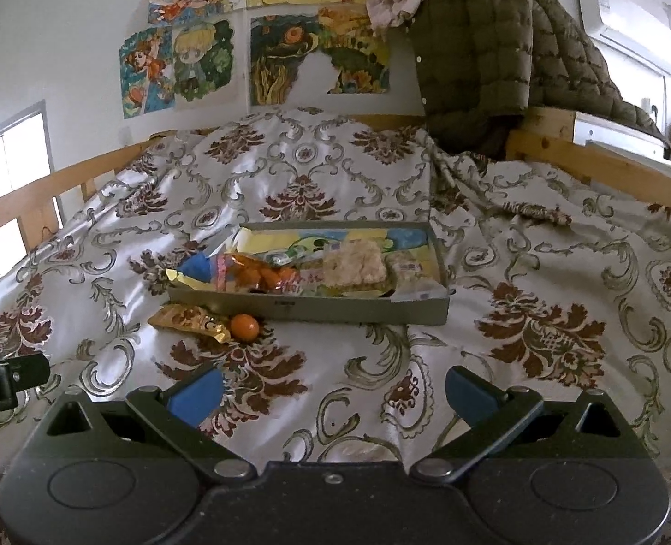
Operator: Roughly how far is the spot at pixel column 68, row 255 from the spot at pixel column 298, row 67 in the actual scene?
a: 1.51 m
b: 1.06 m
Robot: b
Operator: dist the spot at pixel column 588, row 475 to the spot at pixel column 443, row 351?
a: 0.16 m
b: 0.49 m
c: 0.27 m
Robot: c
Operator: Tell me if the spot at pixel column 298, row 67 is farther away than the spot at pixel column 172, row 431.
a: No
b: Yes
Robot: b
